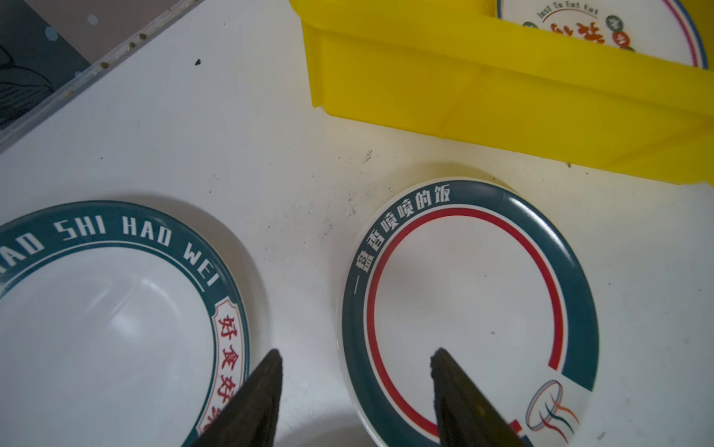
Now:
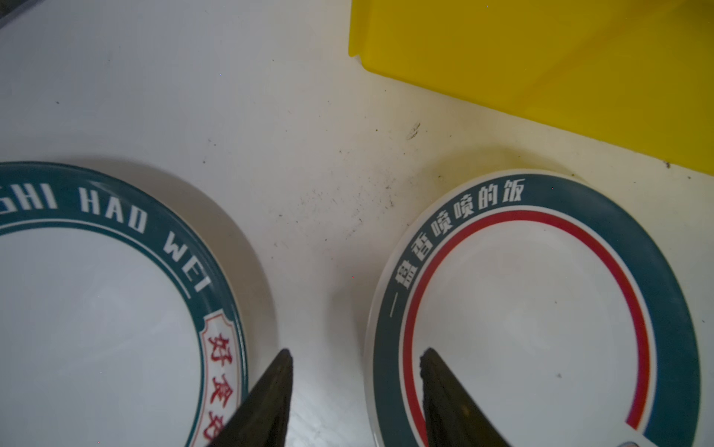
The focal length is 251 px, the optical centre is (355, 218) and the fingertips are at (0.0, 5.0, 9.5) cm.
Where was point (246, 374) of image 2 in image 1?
[248, 344]
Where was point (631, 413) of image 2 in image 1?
[552, 357]
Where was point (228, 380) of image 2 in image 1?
[235, 349]
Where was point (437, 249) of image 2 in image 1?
[389, 242]
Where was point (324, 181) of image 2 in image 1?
[301, 199]
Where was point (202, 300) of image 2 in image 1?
[213, 292]
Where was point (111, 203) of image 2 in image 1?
[145, 226]
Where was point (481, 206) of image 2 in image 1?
[419, 207]
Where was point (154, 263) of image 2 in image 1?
[176, 268]
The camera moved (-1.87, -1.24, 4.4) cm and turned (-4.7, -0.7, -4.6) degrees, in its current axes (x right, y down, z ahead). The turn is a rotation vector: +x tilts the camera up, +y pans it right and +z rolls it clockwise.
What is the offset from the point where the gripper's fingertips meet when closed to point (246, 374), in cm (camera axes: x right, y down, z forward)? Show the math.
Same point in image 1: (248, 344)
Lens distortion: small
Without the rotation = (248, 344) rotated by (4.7, 0.7, 4.6) degrees = (247, 310)
Parallax in y = 310 - 374 = -64 px
Pixels from centre = 310 - 218 = 92 px
Depth = (focal length * move down - pixels from centre * move ahead) / parallax = (251 * (-1.24) - 92 * 4.4) / (-64) = (-311.24 - 404.8) / (-64) = -716.04 / (-64) = 11.2 cm
Right of the camera ≈ -4.9 cm
Down from the camera ≈ 6.5 cm
From the fingertips = (right, down, depth) - fingertips = (-4.9, 6.5, 11.2) - (0.0, 5.0, 9.5) = (-4.9, 1.5, 1.7) cm
If I closed now, would that point be between the fingertips? no
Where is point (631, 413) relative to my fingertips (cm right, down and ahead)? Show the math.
Same point in image 1: (552, 357)
Lens distortion: small
Without the rotation = (552, 357) rotated by (4.7, 0.7, 4.6) degrees = (538, 347)
Parallax in x = 538 - 631 = -93 px
Pixels from centre = 538 - 355 = 183 px
Depth = (focal length * move right - pixels from centre * move ahead) / parallax = (251 * (-1.87) - 183 * 4.4) / (-93) = (-469.37 - 805.2) / (-93) = -1274.57 / (-93) = 13.7 cm
Right of the camera ≈ 15.1 cm
Down from the camera ≈ 10.0 cm
From the fingertips = (right, down, depth) - fingertips = (15.1, 10.0, 13.7) - (0.0, 5.0, 9.5) = (15.1, 5.0, 4.2) cm
If I closed now, would that point be between the fingertips? no
